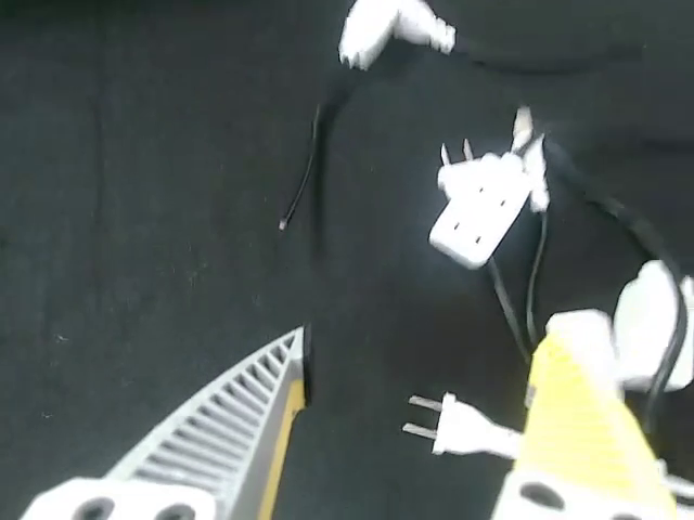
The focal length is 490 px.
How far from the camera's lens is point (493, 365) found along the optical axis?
0.236m

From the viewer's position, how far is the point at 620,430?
0.088 m

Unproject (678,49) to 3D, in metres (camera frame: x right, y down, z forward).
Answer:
(0.214, -0.128, 0.307)

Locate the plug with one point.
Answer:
[461, 426]

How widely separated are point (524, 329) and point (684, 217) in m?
0.111

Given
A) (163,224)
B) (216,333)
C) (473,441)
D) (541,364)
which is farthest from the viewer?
(163,224)

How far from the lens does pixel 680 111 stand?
28.8 cm

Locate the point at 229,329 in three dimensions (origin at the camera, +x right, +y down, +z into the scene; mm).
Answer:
(-53, 38, 245)

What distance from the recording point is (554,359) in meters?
0.113

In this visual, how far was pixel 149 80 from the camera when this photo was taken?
0.305m

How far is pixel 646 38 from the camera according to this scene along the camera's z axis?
12.20 inches

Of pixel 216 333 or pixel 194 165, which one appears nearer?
pixel 216 333

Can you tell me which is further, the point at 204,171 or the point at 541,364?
the point at 204,171

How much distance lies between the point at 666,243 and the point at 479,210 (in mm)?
105

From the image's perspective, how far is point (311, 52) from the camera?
311 mm

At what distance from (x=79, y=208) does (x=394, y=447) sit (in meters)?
0.207

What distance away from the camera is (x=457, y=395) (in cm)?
23.1

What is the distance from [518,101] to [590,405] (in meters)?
0.238
